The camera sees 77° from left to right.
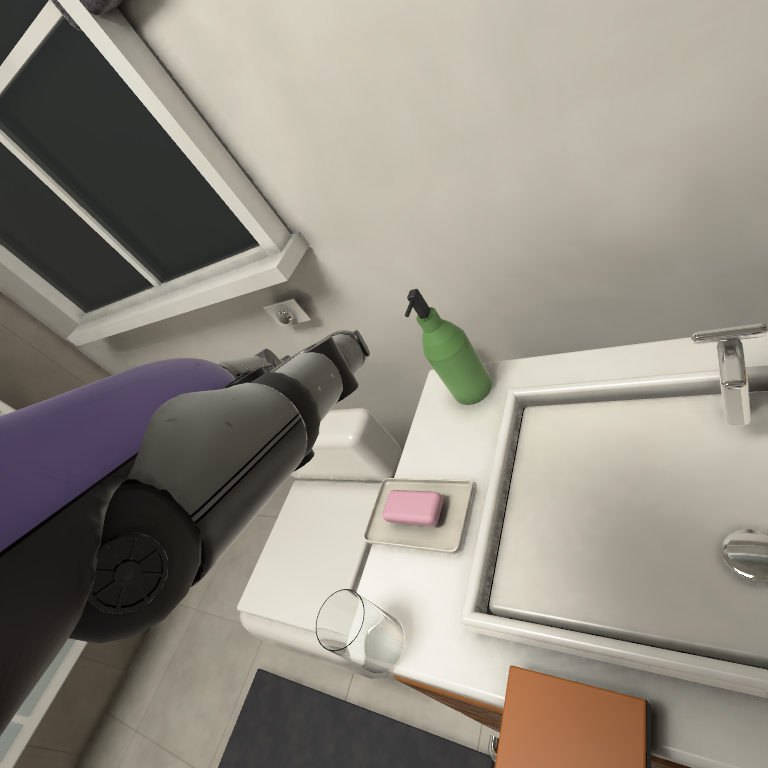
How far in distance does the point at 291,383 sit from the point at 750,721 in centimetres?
56.5

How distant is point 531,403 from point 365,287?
57.1cm

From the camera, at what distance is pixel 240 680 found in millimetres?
1756

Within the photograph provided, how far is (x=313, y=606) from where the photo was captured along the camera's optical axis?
3.885ft

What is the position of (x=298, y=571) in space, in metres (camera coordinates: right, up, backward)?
(-0.227, -0.497, -1.279)

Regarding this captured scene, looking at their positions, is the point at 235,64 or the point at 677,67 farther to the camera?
the point at 235,64

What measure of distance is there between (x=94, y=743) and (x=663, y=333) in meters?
2.493

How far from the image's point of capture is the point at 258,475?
0.149 meters

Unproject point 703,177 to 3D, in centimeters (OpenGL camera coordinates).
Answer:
(51.2, 33.1, -77.4)

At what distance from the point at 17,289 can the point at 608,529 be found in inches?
82.01

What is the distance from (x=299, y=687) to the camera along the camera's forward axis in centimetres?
160.0

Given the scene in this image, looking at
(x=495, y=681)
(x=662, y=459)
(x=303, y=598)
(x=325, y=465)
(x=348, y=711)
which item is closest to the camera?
(x=495, y=681)

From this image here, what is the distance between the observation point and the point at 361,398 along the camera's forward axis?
1.642m

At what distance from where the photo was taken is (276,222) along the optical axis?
1.099 metres

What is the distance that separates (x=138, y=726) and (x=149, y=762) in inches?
6.65

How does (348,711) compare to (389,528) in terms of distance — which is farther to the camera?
(348,711)

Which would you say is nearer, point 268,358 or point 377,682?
point 268,358

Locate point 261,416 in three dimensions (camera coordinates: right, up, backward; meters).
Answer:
(-0.041, -0.011, -0.162)

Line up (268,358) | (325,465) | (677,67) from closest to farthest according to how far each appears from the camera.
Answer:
(268,358) → (677,67) → (325,465)

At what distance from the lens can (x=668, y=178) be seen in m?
0.791

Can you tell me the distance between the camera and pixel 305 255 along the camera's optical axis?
118.6cm

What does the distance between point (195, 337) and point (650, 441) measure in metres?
1.446

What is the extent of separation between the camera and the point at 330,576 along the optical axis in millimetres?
1215
